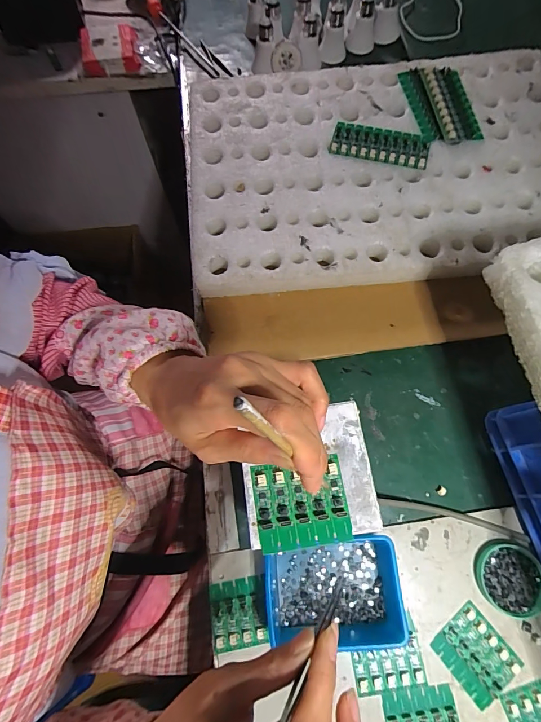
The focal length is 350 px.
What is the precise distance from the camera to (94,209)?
3.164ft

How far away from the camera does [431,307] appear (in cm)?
47.7

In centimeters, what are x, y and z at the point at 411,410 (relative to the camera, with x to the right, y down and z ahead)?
(17.9, 6.3, 44.7)

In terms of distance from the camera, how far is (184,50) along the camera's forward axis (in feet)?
2.129

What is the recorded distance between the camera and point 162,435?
0.519 m

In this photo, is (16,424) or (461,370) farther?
(461,370)

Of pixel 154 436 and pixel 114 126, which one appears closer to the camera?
pixel 154 436

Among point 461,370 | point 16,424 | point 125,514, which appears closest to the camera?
point 16,424

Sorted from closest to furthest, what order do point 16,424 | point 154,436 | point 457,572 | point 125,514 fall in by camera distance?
point 16,424 → point 125,514 → point 457,572 → point 154,436

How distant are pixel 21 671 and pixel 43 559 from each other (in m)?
0.059

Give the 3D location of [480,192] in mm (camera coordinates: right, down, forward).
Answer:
(294, -236, 493)

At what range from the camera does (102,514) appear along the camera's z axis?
281 millimetres

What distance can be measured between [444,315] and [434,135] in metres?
0.272

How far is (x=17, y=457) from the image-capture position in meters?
0.223

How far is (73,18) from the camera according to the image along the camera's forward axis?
0.647m

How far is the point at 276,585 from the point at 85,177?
0.969 m

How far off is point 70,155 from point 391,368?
85.6 cm

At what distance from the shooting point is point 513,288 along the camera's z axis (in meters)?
0.315

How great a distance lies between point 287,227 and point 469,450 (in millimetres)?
369

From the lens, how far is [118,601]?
415 mm

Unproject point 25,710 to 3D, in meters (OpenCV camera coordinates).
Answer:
(-0.153, 0.219, 0.221)

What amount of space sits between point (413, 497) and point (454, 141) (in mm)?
499

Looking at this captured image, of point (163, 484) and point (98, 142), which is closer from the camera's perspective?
point (163, 484)
